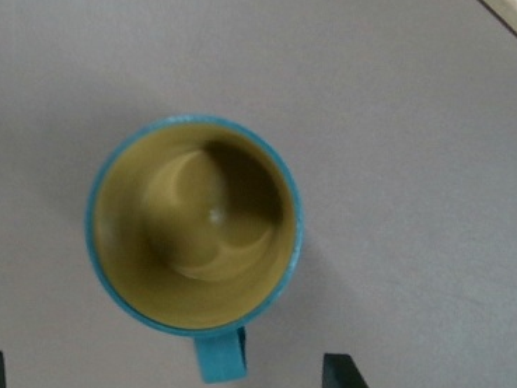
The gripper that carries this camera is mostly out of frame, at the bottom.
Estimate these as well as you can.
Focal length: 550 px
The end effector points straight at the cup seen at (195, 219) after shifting 0.9cm right and 2.9cm up.
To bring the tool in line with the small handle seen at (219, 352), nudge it right.
